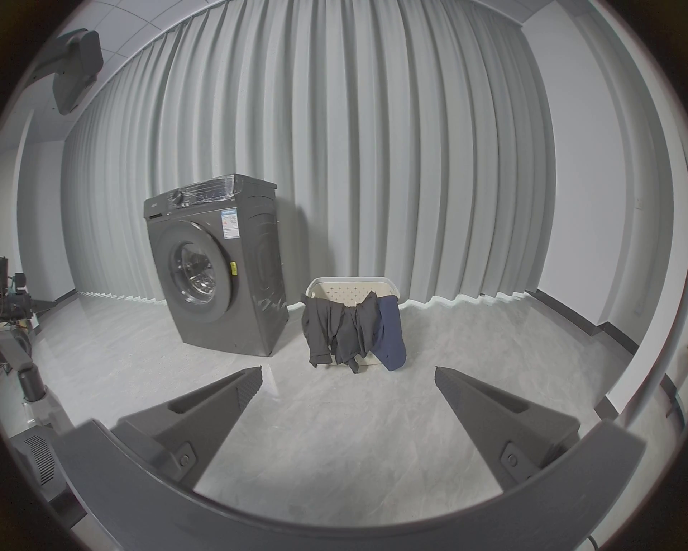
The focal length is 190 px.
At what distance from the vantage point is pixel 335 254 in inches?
49.24

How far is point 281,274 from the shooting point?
1056 millimetres

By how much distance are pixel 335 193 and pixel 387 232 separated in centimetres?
42.3

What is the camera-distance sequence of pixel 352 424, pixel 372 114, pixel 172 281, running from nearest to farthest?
pixel 352 424 < pixel 172 281 < pixel 372 114

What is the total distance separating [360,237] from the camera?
122.3 centimetres

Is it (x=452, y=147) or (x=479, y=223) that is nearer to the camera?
(x=452, y=147)

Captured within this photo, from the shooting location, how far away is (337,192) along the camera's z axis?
1.101 m

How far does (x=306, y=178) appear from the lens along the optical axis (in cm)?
103.4

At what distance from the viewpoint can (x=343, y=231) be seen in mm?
1157

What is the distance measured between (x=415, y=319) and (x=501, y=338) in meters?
0.571

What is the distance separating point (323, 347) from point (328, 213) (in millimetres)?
846

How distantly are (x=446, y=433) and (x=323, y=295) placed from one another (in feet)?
2.599

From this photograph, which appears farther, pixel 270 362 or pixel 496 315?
pixel 496 315

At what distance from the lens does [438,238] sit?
1165 millimetres

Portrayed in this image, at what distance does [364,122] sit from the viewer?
3.104ft

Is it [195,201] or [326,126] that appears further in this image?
[326,126]

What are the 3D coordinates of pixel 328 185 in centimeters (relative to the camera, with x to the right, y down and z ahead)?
(-10.5, -57.7, 112.5)

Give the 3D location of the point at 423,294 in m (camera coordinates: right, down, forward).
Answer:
(0.575, 0.139, 1.292)

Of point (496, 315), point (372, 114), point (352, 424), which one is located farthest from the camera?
point (496, 315)

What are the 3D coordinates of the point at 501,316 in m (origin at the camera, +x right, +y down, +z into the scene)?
(1.146, 0.300, 1.100)

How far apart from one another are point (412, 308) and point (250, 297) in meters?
1.064

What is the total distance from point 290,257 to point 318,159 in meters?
0.656

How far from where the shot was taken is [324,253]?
1247 mm
